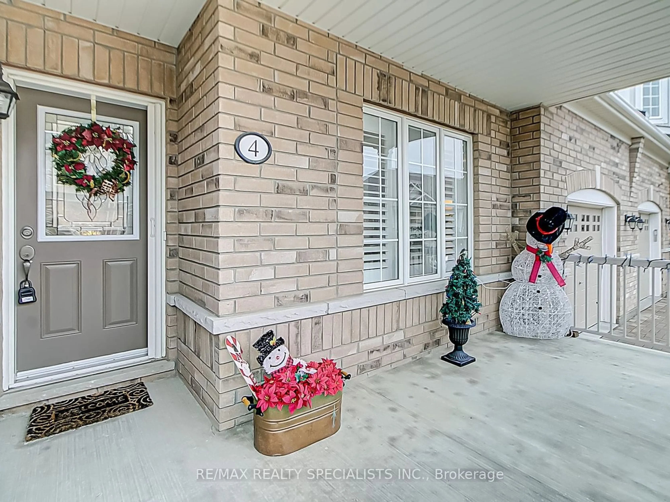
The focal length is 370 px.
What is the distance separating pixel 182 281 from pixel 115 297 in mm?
493

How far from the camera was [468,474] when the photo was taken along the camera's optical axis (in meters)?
1.78

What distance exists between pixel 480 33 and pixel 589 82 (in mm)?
1602

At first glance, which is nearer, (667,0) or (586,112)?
(667,0)

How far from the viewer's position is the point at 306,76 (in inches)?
101

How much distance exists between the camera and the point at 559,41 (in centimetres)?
274

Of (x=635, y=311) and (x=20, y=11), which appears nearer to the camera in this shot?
(x=20, y=11)

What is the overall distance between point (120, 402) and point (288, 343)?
1174 mm

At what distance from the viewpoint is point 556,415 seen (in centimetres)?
230

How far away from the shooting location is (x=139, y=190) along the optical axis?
2.93 m

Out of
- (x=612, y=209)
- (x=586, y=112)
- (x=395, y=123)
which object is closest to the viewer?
(x=395, y=123)

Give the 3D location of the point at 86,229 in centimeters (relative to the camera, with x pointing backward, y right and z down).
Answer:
(-274, -177, -16)

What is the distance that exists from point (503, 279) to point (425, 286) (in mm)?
1361

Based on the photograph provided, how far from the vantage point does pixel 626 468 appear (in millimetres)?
1785

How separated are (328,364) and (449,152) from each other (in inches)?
103

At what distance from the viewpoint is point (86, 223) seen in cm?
275

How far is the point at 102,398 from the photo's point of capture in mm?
2571

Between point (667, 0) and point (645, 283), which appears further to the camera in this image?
point (645, 283)

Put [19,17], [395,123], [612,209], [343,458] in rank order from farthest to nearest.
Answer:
[612,209]
[395,123]
[19,17]
[343,458]

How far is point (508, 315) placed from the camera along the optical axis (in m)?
3.94

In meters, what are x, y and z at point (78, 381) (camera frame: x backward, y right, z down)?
(-2.61, -1.74, 0.89)

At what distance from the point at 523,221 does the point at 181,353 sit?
3.79 meters

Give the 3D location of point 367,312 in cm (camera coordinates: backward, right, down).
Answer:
(-294, 26, 49)
